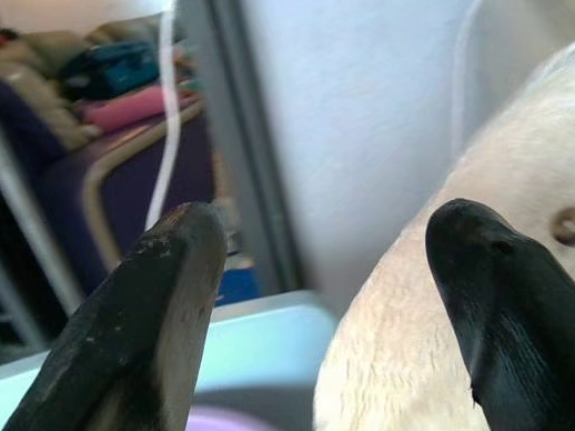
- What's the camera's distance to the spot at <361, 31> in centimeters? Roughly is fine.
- 58 cm
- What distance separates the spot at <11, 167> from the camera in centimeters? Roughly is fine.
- 105 cm
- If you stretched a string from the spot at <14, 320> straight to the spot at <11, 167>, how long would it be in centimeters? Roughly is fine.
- 36 cm
